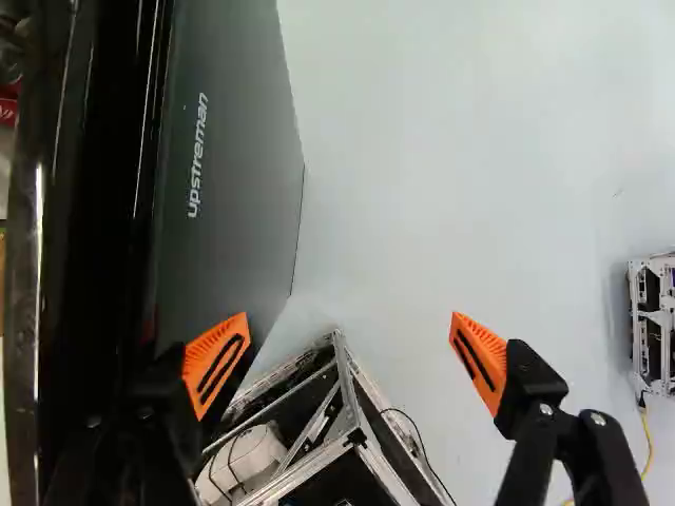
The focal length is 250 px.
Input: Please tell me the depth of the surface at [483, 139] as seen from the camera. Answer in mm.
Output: approximately 934 millimetres
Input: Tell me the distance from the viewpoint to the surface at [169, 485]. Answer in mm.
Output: approximately 79 millimetres
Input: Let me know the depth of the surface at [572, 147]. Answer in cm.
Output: approximately 98.4 centimetres
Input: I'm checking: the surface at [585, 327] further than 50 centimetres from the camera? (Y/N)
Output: Y
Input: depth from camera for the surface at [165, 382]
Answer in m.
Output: approximately 0.113 metres
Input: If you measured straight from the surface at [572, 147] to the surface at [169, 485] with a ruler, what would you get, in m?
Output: approximately 1.417 metres
